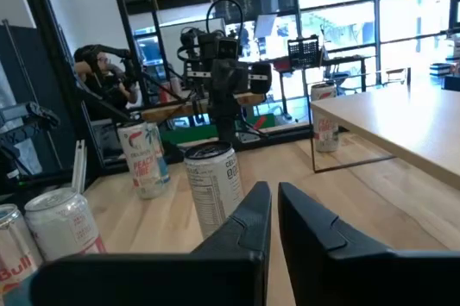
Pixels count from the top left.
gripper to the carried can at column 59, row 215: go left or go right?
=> left
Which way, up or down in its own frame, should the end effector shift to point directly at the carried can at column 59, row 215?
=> down
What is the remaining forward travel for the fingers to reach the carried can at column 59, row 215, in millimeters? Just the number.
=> 164
